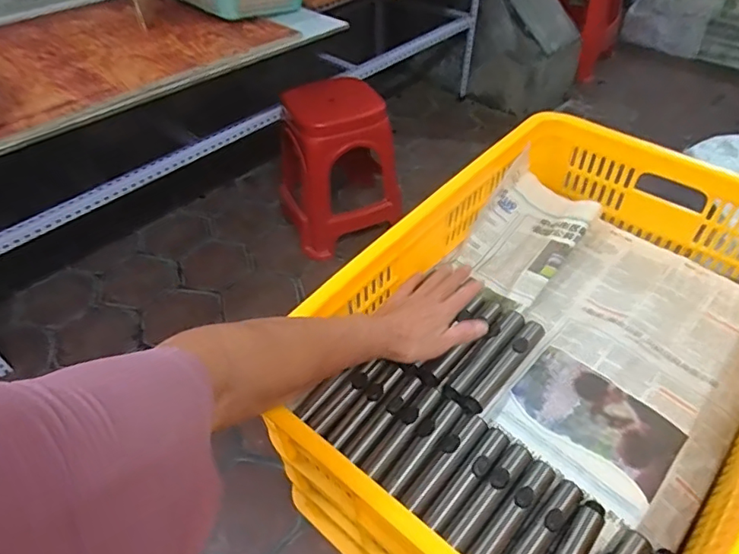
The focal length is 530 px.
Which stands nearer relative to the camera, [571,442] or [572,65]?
[571,442]

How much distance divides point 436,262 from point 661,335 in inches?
11.58

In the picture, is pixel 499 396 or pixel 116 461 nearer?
pixel 116 461

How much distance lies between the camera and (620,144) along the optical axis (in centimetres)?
72.7

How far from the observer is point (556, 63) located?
6.827 feet

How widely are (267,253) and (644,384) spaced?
1344mm

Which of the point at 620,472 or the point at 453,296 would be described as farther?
the point at 453,296

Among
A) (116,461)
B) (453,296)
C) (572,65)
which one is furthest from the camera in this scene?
(572,65)

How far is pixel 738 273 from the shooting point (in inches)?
28.22

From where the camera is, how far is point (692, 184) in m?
0.695

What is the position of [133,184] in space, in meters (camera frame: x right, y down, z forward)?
(-0.606, -0.237, 1.356)

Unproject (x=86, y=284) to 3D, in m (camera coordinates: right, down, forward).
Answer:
(-0.883, 0.025, 1.648)

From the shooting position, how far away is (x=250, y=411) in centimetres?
42.8

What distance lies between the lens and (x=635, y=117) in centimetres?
222.1

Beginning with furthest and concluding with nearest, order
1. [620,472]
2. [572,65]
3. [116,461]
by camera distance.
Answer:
[572,65]
[620,472]
[116,461]

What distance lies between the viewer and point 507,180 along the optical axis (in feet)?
2.594

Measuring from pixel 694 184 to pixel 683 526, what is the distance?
16.62 inches

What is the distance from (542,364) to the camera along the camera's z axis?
24.83 inches

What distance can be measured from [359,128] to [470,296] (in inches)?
35.34

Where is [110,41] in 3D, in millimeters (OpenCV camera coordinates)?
(-564, -513, 1152)

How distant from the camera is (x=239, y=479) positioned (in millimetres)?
1173

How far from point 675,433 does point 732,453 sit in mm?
69

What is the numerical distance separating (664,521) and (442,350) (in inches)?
10.70
